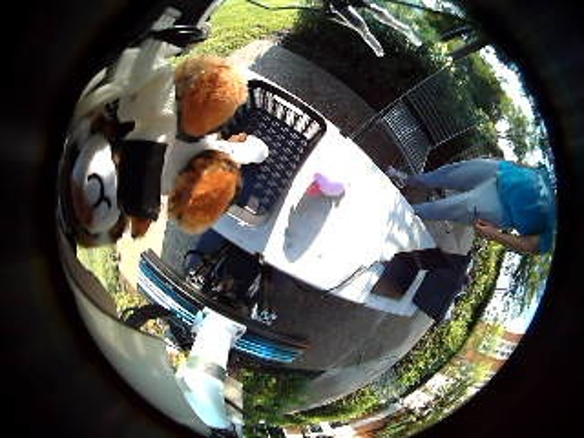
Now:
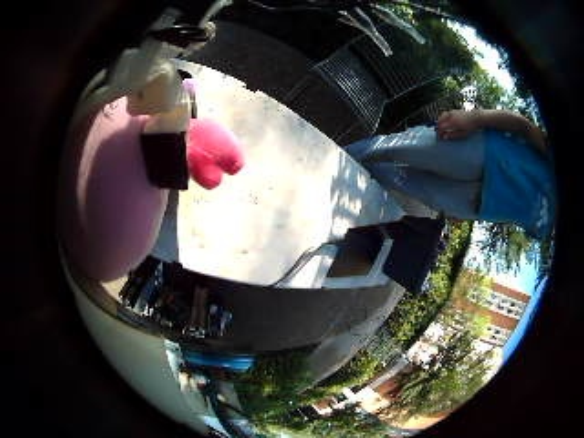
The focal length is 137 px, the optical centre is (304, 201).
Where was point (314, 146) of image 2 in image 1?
[380, 185]
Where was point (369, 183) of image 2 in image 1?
[413, 219]
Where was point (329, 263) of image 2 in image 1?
[375, 280]
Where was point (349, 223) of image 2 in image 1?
[396, 249]
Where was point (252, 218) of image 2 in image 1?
[333, 230]
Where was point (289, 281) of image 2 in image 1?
[342, 290]
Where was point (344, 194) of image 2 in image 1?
[394, 225]
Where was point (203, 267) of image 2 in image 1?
[282, 262]
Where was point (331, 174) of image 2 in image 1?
[388, 207]
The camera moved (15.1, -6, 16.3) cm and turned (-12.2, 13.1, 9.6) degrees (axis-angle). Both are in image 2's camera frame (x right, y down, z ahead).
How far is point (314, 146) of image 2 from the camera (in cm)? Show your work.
Same point in image 1: (380, 185)
Lens distortion: too large to triangulate
Depth ≈ 45.2 cm
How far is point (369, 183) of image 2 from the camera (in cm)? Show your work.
Same point in image 1: (413, 219)
Lens distortion: too large to triangulate
Depth ≈ 61.3 cm
